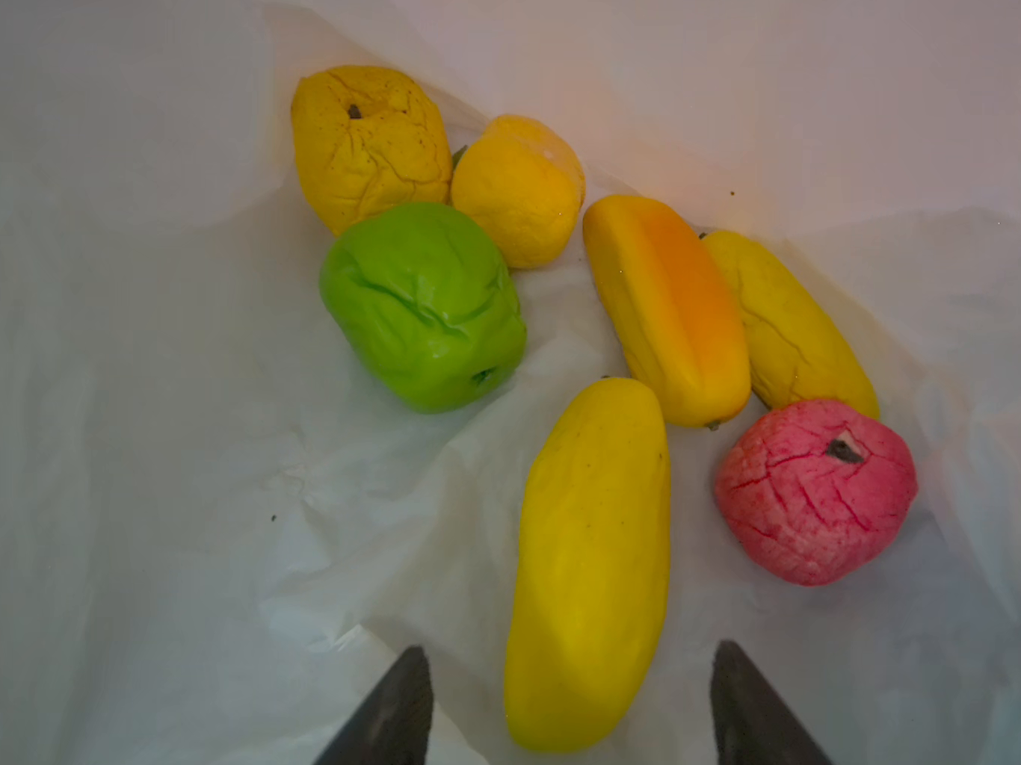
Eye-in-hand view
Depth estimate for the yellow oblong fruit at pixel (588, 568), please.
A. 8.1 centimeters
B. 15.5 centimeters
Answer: B. 15.5 centimeters
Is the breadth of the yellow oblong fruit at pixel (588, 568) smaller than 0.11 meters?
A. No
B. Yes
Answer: B. Yes
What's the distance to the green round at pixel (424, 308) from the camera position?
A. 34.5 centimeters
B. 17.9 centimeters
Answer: B. 17.9 centimeters
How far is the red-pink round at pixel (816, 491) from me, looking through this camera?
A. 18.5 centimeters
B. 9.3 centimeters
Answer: A. 18.5 centimeters
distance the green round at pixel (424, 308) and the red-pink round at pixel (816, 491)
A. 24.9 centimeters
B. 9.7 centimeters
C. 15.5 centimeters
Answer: C. 15.5 centimeters
